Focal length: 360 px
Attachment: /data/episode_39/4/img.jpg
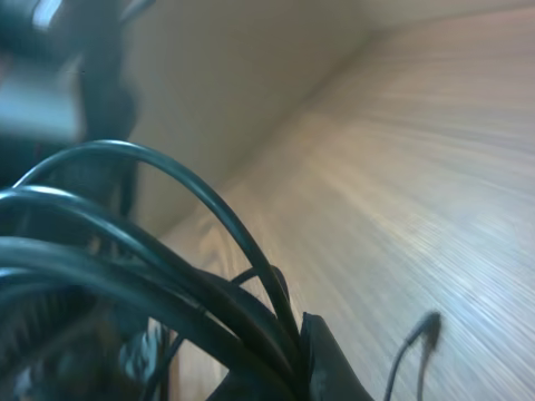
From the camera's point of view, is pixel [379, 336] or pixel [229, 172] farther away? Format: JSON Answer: {"estimate": "pixel [229, 172]"}
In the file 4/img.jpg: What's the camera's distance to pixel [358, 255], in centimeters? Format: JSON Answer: {"estimate_cm": 40.3}
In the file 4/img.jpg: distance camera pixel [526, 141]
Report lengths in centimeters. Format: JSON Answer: {"estimate_cm": 33.7}
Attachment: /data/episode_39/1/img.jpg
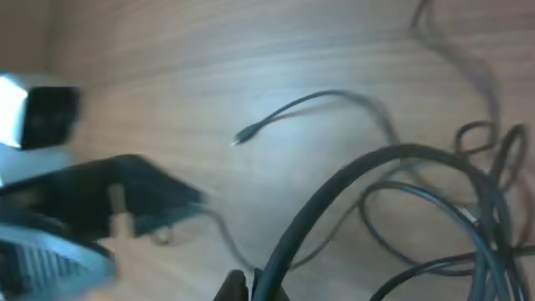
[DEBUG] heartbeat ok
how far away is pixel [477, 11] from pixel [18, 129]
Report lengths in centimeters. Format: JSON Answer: {"estimate_cm": 34.7}
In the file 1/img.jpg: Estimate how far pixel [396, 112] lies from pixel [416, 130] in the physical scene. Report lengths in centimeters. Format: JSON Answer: {"estimate_cm": 2.5}
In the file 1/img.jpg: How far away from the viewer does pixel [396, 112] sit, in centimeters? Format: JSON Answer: {"estimate_cm": 33.4}
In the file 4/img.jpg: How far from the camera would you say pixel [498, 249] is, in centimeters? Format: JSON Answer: {"estimate_cm": 28.6}
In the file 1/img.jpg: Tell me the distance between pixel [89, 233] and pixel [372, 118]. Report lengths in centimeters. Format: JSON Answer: {"estimate_cm": 26.3}
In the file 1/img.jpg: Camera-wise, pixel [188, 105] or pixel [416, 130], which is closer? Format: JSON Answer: {"estimate": "pixel [416, 130]"}
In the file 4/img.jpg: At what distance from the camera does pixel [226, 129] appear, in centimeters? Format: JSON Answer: {"estimate_cm": 90.0}
